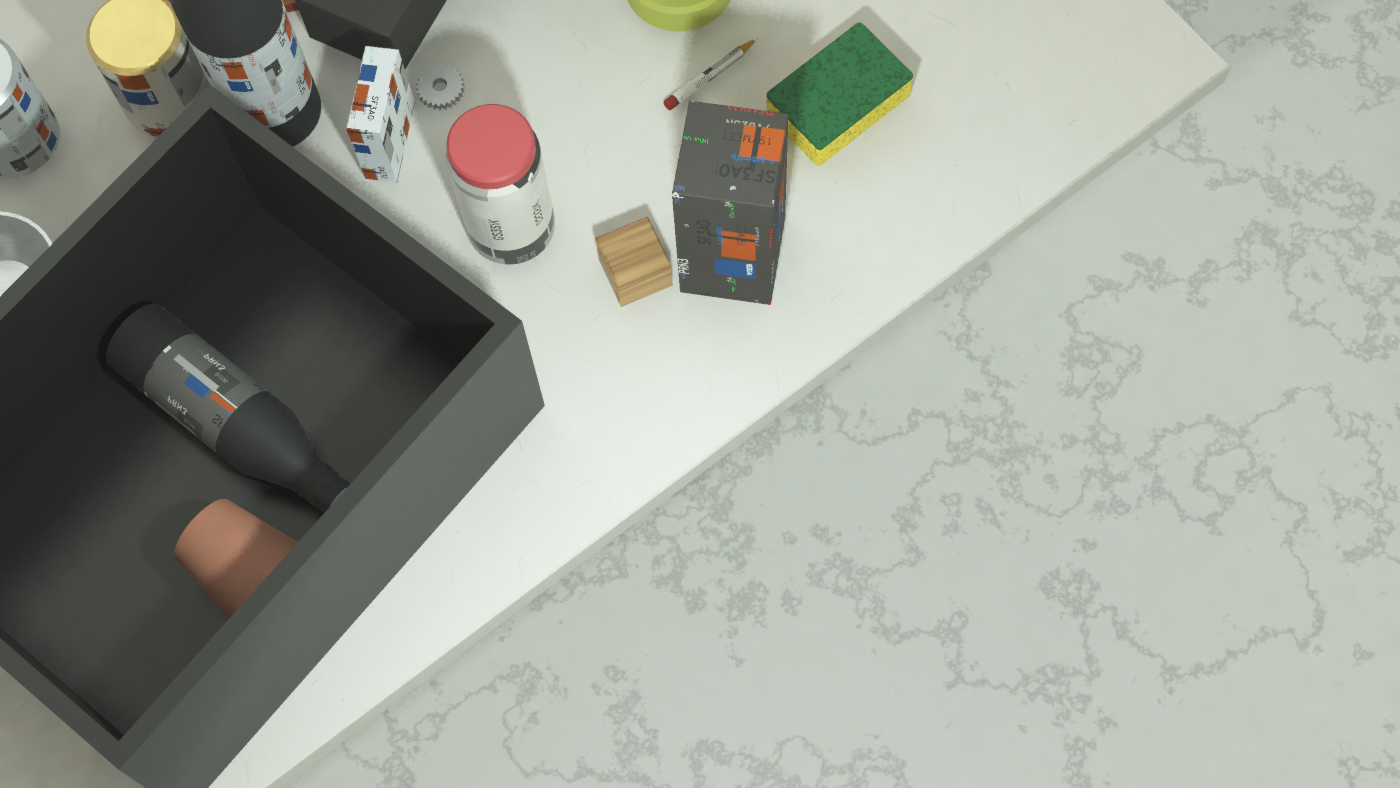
viewer distance to the cube seen at (x=634, y=261): 162 cm
the can seen at (x=145, y=61) depth from viewpoint: 162 cm
camera distance the gear seen at (x=438, y=77) minus the box seen at (x=730, y=201): 23 cm
the point at (x=143, y=221) distance from lens: 155 cm
